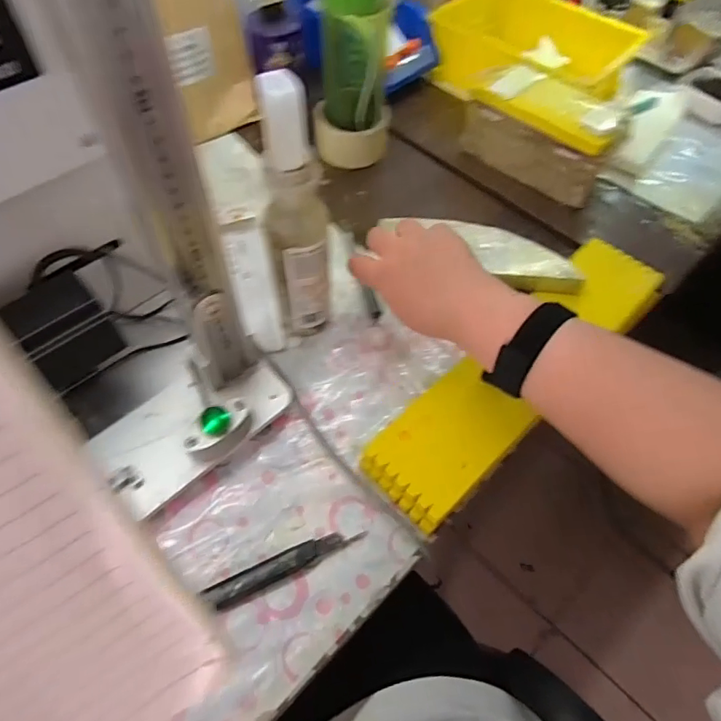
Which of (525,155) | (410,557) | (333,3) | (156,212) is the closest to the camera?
(156,212)

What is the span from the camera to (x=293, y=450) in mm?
432

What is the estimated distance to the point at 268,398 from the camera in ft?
1.431

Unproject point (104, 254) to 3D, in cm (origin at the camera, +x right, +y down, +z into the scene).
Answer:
(-20.9, -8.7, 41.6)

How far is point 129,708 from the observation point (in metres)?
0.170

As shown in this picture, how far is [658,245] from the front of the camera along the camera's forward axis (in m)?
0.553

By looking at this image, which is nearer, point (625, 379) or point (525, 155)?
point (625, 379)

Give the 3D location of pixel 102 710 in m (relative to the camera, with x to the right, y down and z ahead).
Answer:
(-0.084, 0.114, 0.166)

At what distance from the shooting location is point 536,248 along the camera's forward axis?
51.1cm

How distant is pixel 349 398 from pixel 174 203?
0.238 metres

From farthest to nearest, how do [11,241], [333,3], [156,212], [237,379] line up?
[333,3] → [237,379] → [11,241] → [156,212]

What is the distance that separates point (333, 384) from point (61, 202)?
0.827ft

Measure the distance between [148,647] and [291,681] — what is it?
0.727 ft

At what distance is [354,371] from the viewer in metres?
0.480

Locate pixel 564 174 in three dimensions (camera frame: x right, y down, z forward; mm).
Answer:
(223, -204, 558)

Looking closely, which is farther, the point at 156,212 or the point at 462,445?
the point at 462,445

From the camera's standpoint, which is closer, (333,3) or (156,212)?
(156,212)

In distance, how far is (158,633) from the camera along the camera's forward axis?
0.546 feet

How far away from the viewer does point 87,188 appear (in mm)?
358

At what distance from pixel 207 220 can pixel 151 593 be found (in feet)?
0.724

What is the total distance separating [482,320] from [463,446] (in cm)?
11.0

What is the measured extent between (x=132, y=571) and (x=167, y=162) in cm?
19.6

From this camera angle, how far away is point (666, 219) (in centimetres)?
56.9
